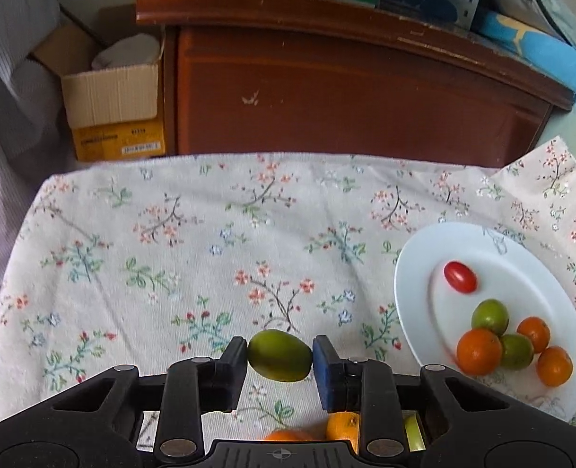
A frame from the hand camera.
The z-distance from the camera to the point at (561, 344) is 229 mm.
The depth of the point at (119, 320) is 200 mm.
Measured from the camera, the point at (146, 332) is 199 mm away.
